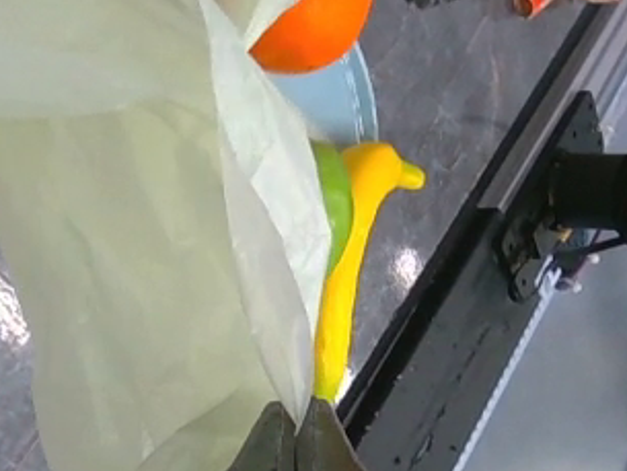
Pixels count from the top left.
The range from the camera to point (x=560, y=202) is 26.5 inches.
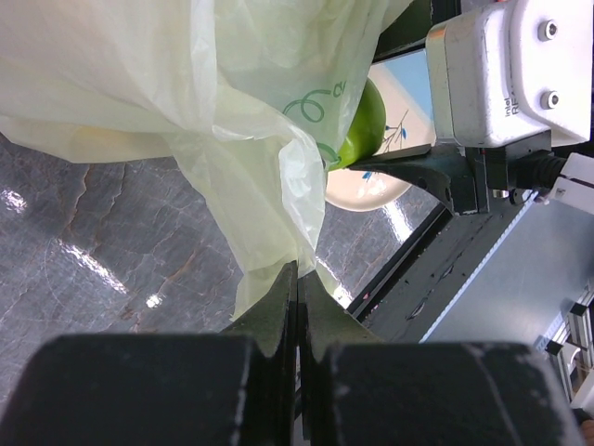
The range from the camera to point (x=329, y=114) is 9.1 inches.
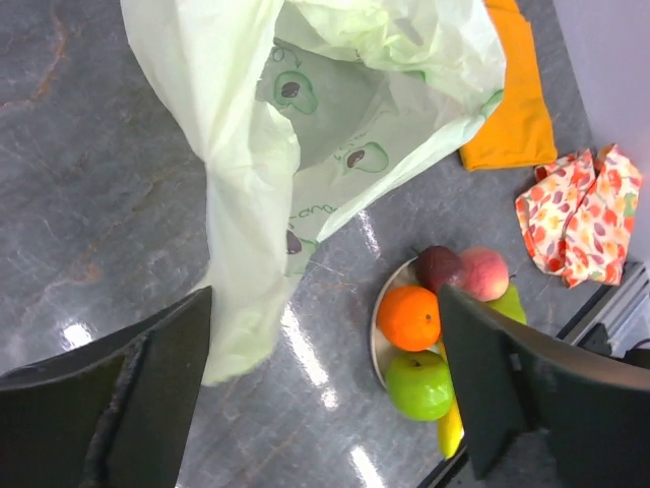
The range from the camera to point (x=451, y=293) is 5.5 inches.
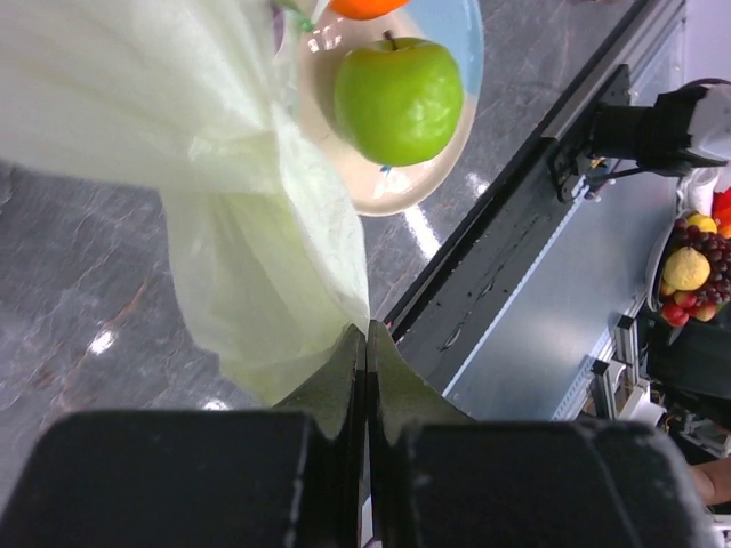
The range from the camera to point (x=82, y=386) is 9.8 inches.
